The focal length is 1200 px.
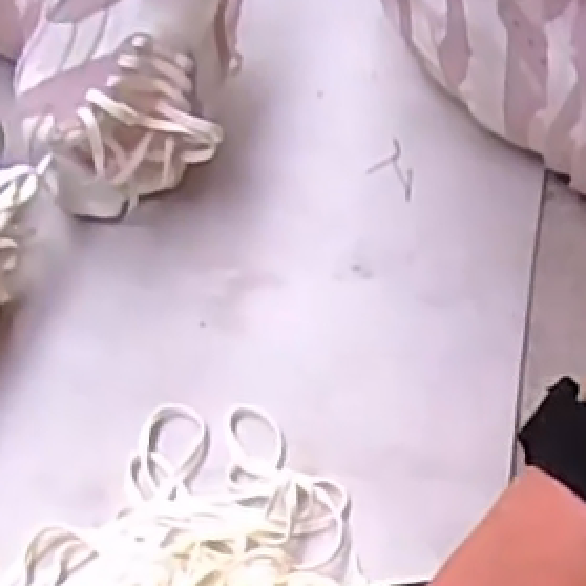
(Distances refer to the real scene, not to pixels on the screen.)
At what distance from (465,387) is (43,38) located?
0.38 meters

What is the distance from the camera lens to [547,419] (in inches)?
12.57

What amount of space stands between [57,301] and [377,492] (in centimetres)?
27.1

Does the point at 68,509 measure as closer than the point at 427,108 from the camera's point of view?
Yes

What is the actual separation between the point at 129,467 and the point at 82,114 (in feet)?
0.79

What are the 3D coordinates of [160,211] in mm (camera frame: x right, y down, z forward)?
(-100, -62, 909)

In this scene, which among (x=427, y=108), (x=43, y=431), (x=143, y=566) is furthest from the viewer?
(x=427, y=108)

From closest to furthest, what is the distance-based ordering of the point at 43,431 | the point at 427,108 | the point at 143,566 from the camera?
the point at 143,566 → the point at 43,431 → the point at 427,108

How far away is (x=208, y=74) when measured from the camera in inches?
33.96

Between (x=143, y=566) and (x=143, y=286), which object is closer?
(x=143, y=566)

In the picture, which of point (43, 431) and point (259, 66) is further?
point (259, 66)

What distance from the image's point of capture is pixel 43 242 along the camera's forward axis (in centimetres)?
88.6

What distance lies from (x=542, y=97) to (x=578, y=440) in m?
0.61

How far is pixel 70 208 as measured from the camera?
0.90 meters

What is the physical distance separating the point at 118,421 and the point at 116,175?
18.4 centimetres

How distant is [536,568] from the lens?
293 millimetres

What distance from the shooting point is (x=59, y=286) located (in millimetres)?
875

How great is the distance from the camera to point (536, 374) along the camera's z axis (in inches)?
33.56

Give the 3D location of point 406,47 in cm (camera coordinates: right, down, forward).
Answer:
(8.7, -19.0, 95.4)

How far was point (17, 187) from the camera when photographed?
32.43 inches

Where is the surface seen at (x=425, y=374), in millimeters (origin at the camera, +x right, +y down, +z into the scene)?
(92, 58, 851)

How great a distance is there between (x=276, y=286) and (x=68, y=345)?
0.16m

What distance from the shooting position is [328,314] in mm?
877
